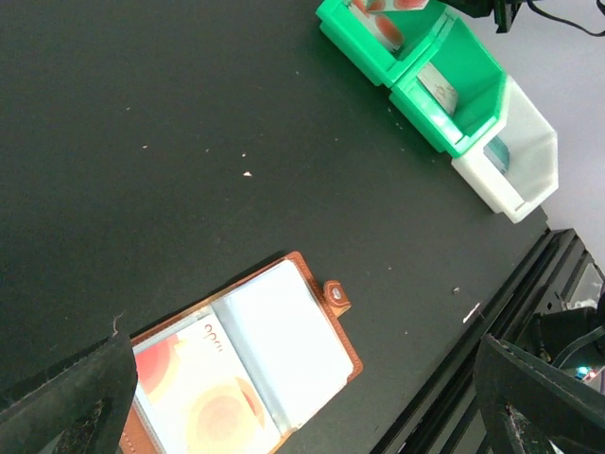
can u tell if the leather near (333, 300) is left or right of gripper right
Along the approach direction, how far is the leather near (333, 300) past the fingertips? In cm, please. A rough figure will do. 15
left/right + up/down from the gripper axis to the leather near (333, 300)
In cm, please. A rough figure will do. 2 right, 9 down
